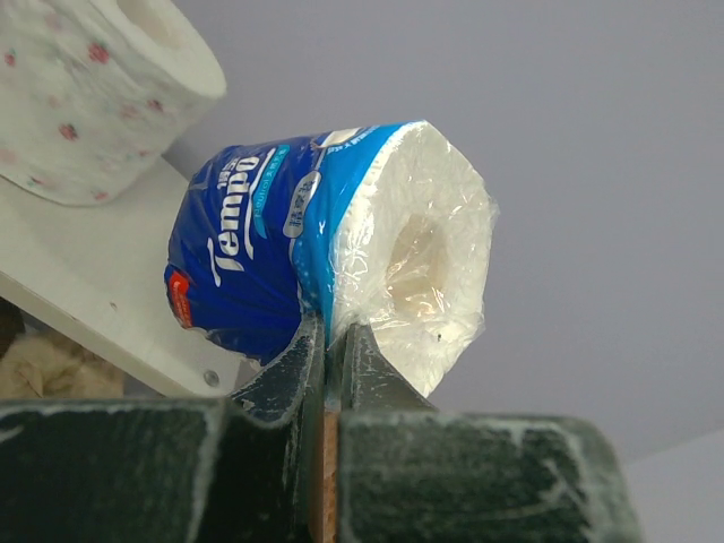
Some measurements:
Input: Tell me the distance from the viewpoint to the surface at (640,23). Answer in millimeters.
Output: 376 millimeters.
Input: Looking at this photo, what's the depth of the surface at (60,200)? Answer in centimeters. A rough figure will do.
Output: 27 centimeters.
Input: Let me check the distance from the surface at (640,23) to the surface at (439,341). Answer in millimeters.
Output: 381 millimeters.
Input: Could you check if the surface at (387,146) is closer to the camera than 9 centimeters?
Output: No.
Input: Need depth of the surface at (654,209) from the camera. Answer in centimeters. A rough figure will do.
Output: 46 centimeters.
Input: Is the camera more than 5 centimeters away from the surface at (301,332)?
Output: Yes.
